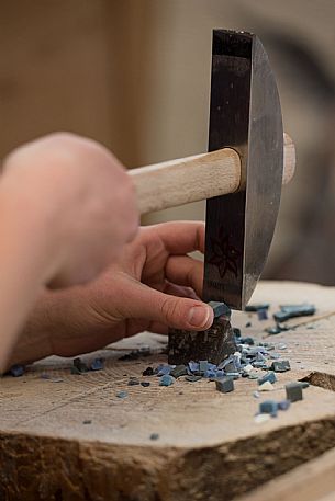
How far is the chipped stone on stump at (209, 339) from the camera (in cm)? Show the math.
Edges: (168, 334), (233, 334)
Actual size ≈ 3.9 cm
Apparent size = 233 − 168 = 65 px
Focal length ≈ 2380 px
Depth = focal length × actual size ÷ apparent size = 2380 × 3.9 ÷ 65 = 142.8 cm
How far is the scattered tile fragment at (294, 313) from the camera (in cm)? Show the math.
Edges: (273, 316), (314, 306)
Actual size ≈ 2.8 cm
Apparent size = √((314 − 273)² + (316 − 306)²) = 42 px
Depth = focal length × actual size ÷ apparent size = 2380 × 2.8 ÷ 42 = 158.7 cm
